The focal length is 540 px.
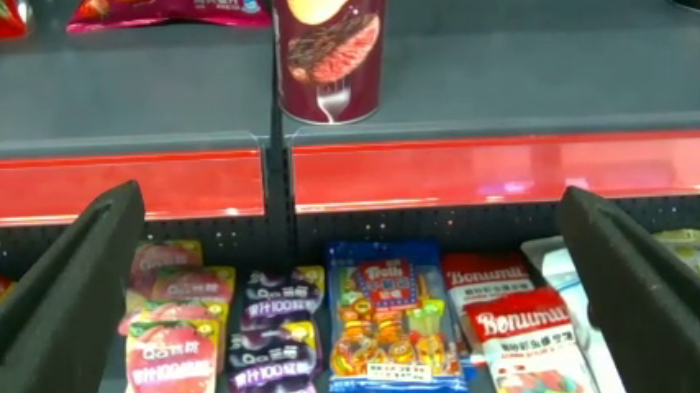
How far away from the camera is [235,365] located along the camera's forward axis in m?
0.636

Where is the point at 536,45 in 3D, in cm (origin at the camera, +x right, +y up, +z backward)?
(14.4, 11.6, -43.1)

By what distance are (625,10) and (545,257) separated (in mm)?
348

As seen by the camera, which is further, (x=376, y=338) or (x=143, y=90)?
(x=376, y=338)

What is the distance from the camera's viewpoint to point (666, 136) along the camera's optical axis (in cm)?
33.5

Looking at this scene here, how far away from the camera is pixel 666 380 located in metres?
0.091

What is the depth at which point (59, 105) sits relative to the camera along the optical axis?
1.134 feet

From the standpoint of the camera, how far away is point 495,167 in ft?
1.078

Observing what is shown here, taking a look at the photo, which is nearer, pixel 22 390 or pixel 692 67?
pixel 22 390

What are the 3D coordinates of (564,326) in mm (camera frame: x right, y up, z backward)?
(263, -161, -669)

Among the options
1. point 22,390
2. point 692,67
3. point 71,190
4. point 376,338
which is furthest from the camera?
point 376,338

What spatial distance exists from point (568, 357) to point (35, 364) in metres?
0.674

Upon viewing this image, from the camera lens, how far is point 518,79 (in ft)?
1.244

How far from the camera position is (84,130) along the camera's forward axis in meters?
0.319

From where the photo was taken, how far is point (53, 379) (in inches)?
3.06

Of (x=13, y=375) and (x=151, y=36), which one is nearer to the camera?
(x=13, y=375)

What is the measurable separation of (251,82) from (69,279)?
29.9 centimetres

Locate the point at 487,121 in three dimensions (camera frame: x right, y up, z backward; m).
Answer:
(0.082, 0.044, -0.329)

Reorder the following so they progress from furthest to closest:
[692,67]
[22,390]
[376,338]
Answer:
[376,338] → [692,67] → [22,390]

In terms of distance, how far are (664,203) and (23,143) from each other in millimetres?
833

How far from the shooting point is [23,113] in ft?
1.100

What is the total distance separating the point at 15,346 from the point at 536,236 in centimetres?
82.1

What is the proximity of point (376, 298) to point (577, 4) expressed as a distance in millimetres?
397
